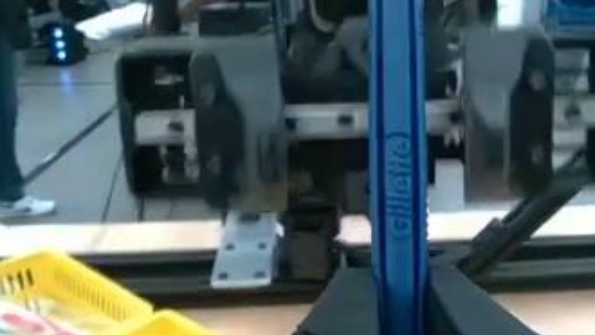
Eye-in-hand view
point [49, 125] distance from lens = 4.028 meters
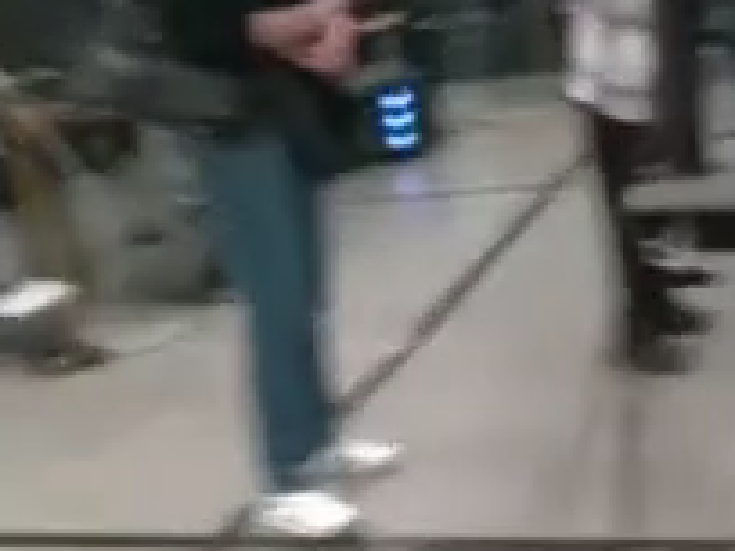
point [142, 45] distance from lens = 2.287 meters
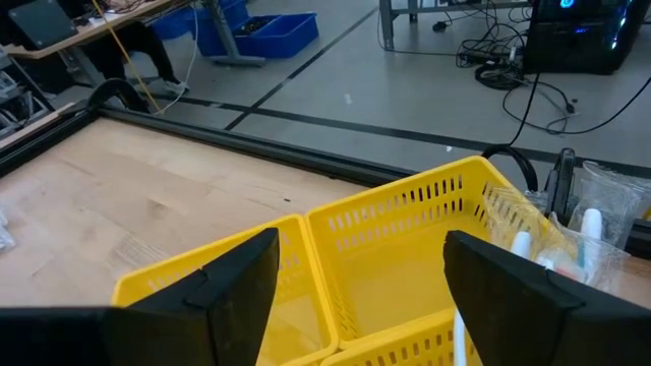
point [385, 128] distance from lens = 1.873 meters
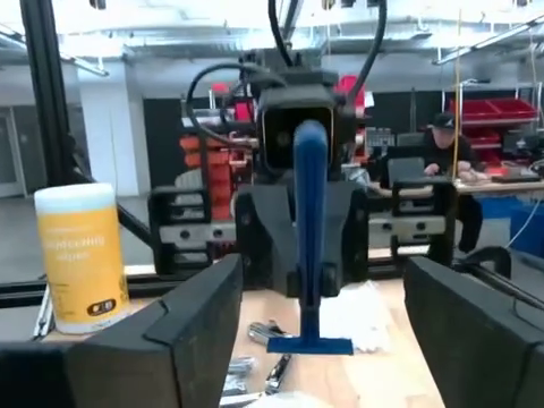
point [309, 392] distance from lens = 0.399 meters
